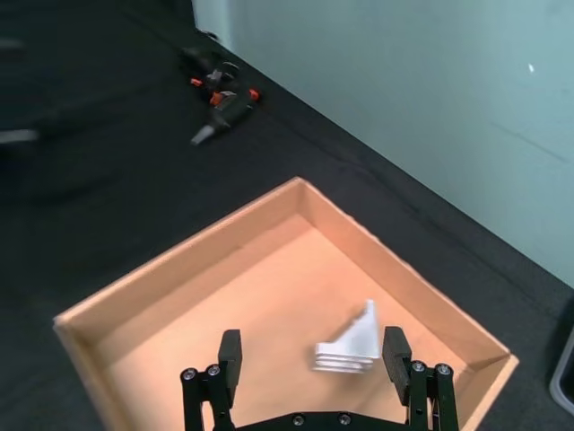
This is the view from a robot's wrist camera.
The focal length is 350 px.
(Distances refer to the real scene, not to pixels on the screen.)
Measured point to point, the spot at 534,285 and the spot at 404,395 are 234 mm apart.
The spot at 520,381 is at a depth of 247 mm.
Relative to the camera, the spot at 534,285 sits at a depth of 297 mm.
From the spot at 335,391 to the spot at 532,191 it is 493 mm.
